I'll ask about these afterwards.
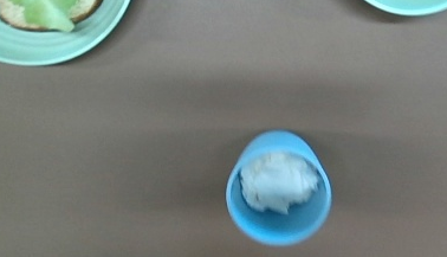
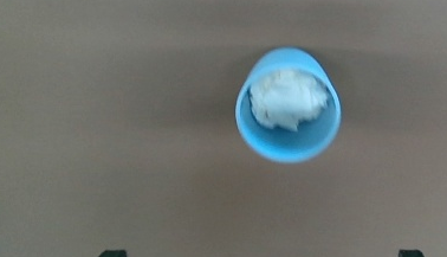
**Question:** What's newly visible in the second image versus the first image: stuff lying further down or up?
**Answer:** down

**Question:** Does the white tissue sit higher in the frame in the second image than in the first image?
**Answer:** yes

